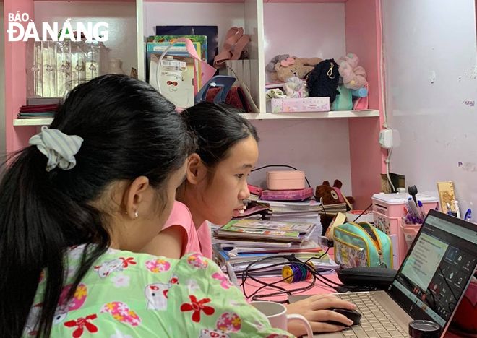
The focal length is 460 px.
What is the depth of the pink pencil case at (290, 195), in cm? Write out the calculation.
Edge pixels: (260, 196), (313, 194)
Actual size ~ 19.3 cm
Size in pixels = sqrt((313 - 260)**2 + (196 - 194)**2) = 53 px
Depth = focal length * actual size / size in pixels = 460 * 19.3 / 53 = 167.5 cm
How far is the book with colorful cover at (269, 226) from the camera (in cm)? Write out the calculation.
Edge pixels: (227, 224), (313, 227)
Actual size ~ 28.4 cm
Size in pixels = sqrt((313 - 227)**2 + (227 - 224)**2) = 86 px
Depth = focal length * actual size / size in pixels = 460 * 28.4 / 86 = 151.9 cm
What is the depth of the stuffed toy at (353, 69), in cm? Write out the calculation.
Edge pixels: (347, 54), (359, 88)
Actual size ~ 13.6 cm
Size in pixels = sqrt((359 - 347)**2 + (88 - 54)**2) = 36 px
Depth = focal length * actual size / size in pixels = 460 * 13.6 / 36 = 173.8 cm
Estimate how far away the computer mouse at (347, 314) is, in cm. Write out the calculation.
Edge pixels: (327, 321), (358, 324)
Actual size ~ 6.3 cm
Size in pixels = sqrt((358 - 327)**2 + (324 - 321)**2) = 31 px
Depth = focal length * actual size / size in pixels = 460 * 6.3 / 31 = 93.5 cm
